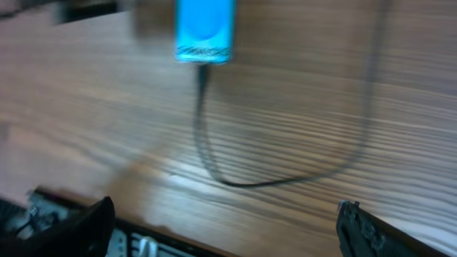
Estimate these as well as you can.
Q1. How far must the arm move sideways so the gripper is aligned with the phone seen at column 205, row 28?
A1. left 2.6 cm

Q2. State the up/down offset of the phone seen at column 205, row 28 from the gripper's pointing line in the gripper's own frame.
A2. up 6.4 cm

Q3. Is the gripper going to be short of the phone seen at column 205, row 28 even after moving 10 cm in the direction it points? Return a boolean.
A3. true

